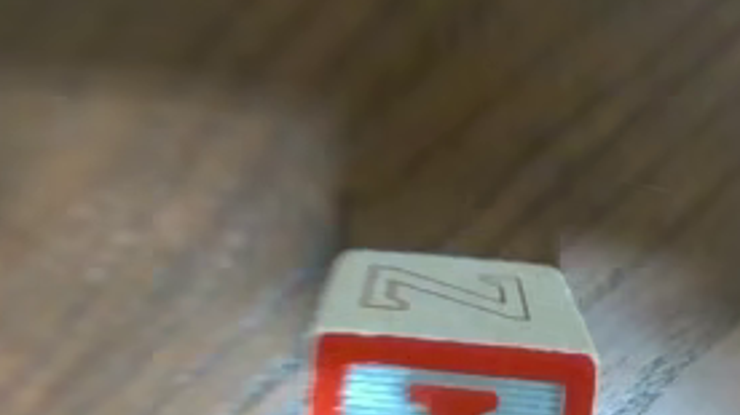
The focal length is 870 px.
The picture puts pixel (202, 167) at a depth of 120 millimeters.
The picture puts pixel (368, 100) at a depth of 116 millimeters.
Pixel (368, 100) and pixel (202, 167) sit about 25 millimeters from each other.
The nearer to the camera, of pixel (341, 92) and pixel (454, 314), is pixel (454, 314).
From the lens, pixel (553, 65) is about 114 millimeters away.
distance from pixel (341, 92) to pixel (553, 65) is roughly 28 millimeters
